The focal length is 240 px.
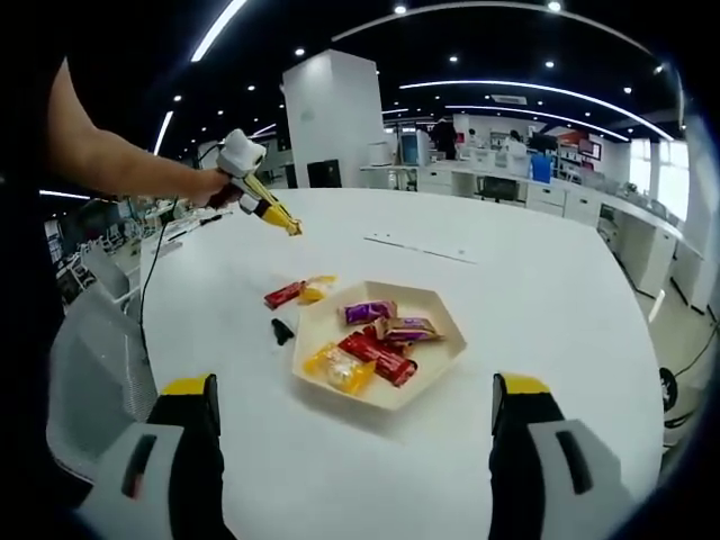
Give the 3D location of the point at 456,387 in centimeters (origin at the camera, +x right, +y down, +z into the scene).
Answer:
(11.1, 12.8, 22.5)

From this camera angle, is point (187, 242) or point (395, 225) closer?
point (395, 225)

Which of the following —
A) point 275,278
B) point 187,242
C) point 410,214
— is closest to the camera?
point 275,278

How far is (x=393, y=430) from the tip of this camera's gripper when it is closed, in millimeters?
122

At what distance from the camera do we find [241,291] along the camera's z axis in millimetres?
455

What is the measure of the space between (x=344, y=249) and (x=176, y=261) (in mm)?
635

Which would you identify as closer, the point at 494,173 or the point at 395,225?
the point at 395,225

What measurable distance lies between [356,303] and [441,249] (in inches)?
10.76

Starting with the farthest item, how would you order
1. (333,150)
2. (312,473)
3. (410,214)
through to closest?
1. (333,150)
2. (410,214)
3. (312,473)

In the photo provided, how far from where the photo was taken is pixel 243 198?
0.354m

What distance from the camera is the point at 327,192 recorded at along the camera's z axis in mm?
1313

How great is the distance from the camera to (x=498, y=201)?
2.704m

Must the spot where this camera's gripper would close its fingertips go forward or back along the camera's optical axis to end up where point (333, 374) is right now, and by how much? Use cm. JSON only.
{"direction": "forward", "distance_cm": 11.4}

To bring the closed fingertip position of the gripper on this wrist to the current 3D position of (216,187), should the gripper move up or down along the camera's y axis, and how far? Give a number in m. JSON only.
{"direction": "up", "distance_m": 0.202}

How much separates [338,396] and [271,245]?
1.732ft

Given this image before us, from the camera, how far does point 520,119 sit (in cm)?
420.2

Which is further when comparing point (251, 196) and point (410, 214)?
point (410, 214)

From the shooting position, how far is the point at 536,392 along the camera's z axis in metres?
0.070

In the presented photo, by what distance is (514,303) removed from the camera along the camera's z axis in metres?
0.327

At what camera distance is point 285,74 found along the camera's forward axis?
2608 mm

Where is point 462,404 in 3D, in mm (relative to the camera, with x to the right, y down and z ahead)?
(113, 139, 204)

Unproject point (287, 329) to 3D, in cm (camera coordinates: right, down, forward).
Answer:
(-10.1, 8.3, 33.2)

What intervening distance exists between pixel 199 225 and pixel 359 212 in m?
0.935

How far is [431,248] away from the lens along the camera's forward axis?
534 millimetres

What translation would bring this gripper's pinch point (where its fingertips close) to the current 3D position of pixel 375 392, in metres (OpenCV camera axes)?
(0.009, 0.073, 0.103)

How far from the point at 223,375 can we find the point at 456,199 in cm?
104.0

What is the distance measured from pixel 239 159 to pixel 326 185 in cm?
272.8
